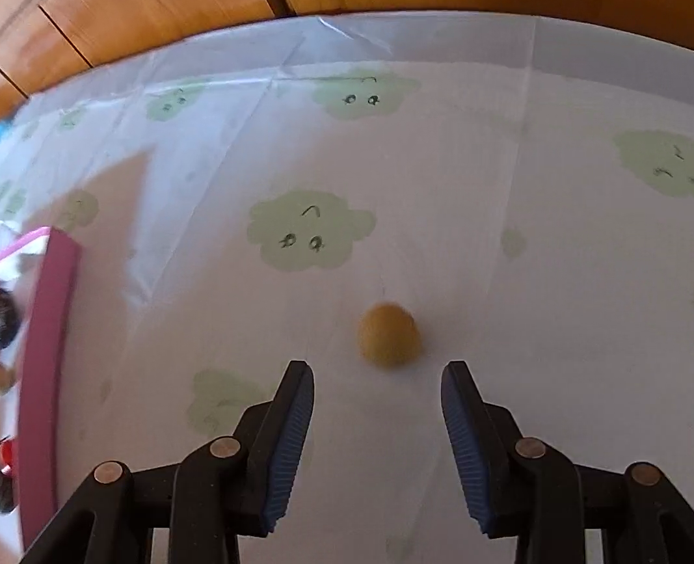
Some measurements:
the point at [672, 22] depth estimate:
16 cm
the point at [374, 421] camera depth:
15 cm
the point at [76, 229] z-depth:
26 cm
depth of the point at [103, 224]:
25 cm
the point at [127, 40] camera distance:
39 cm
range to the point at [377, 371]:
16 cm
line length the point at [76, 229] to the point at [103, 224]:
4 cm
